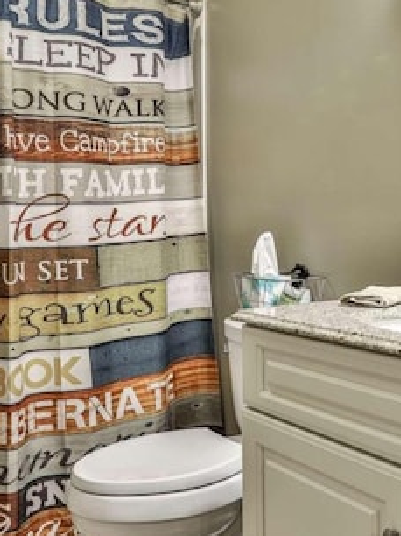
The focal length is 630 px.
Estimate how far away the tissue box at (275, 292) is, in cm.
182.5
